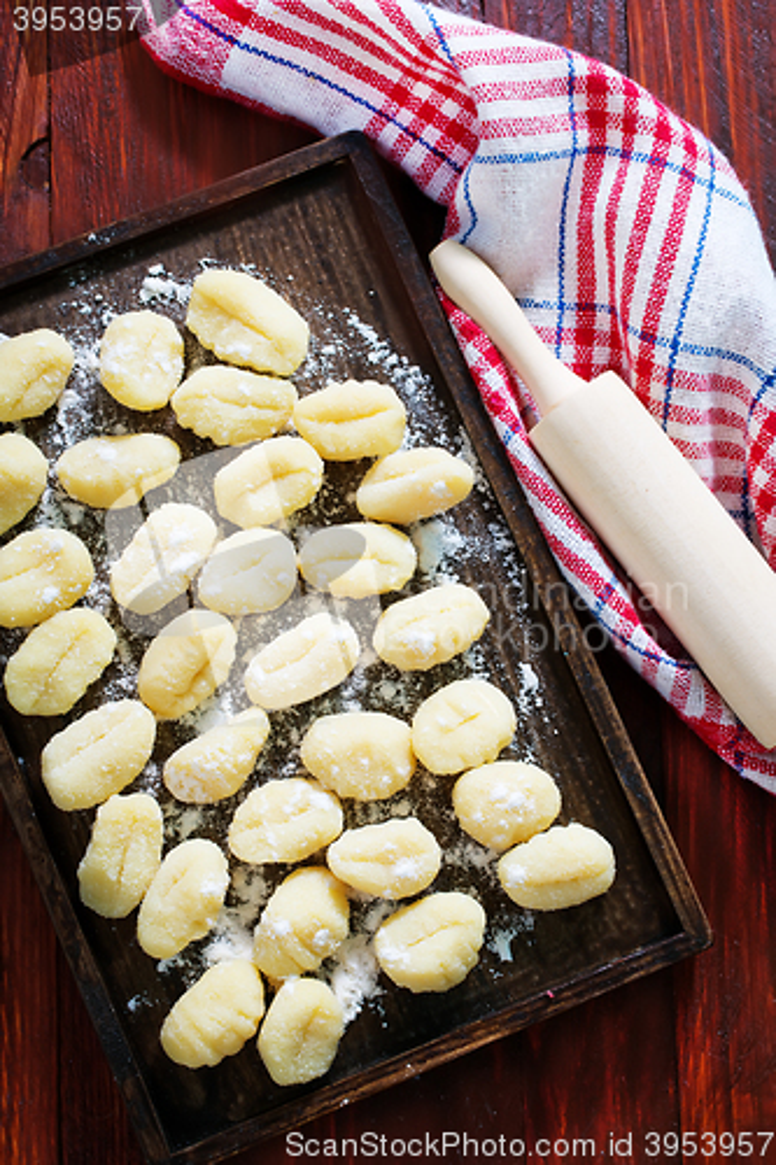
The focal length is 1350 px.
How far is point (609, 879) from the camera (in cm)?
38.2
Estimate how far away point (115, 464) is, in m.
0.389
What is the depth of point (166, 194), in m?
0.417
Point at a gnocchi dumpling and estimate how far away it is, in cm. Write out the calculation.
Location: (122, 853)
Endpoints: (103, 916), (140, 793)
Apparent size = sqrt((140 - 103)**2 + (916 - 793)**2) = 128 px
Actual size ~ 3.6 cm
Distance from the camera = focal length * actual size / apparent size = 1350 * 3.6 / 128 = 38.0 cm
